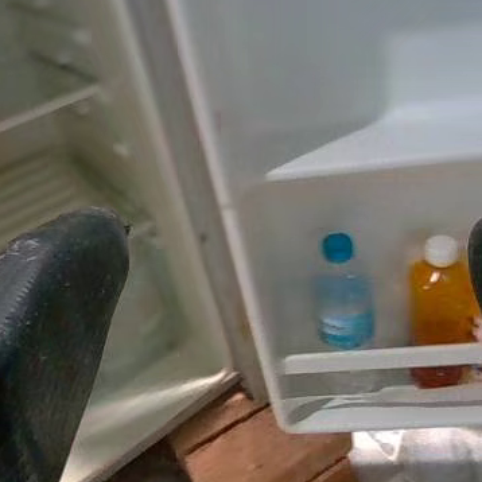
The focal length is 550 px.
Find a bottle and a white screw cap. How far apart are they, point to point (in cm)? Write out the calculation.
Bottle: pixel (342, 290), depth ≈ 53.0 cm
White screw cap: pixel (442, 247), depth ≈ 50.8 cm
Difference in the image plane ≈ 9.9 cm
Depth difference = 53.0 - 50.8 = 2.2 cm
Distance = √(difference in the image plane² + depth difference²) = √(9.9² + 2.2²) = 10.1 cm
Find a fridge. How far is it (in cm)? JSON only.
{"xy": [256, 67], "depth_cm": 42.8}
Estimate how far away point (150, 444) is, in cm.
68.5
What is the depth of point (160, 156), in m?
0.532
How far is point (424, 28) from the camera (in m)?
0.416
